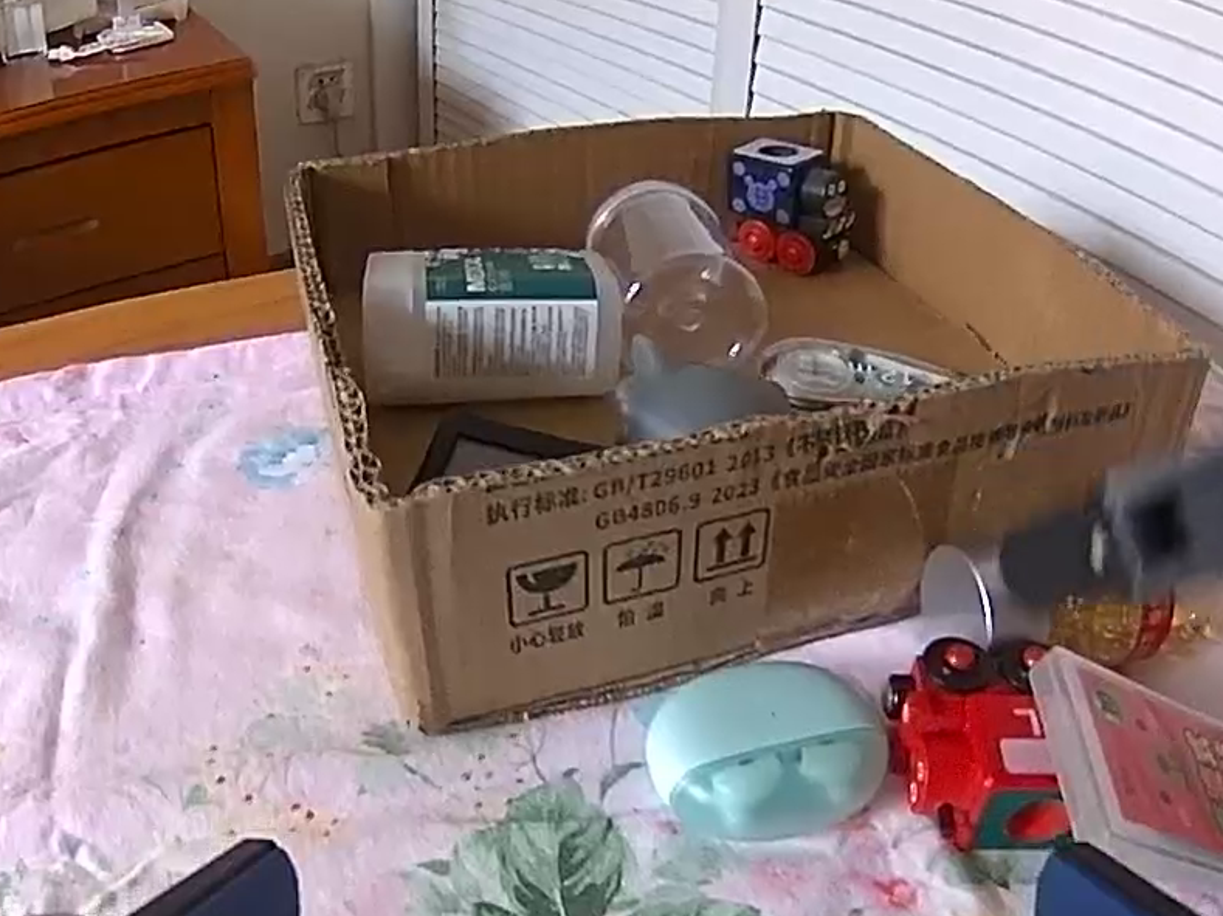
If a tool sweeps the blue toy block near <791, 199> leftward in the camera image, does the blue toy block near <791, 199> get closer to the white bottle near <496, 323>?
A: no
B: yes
B: yes
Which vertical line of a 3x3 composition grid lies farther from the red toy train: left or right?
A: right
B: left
B: left
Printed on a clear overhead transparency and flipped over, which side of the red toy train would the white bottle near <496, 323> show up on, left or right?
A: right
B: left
A: right
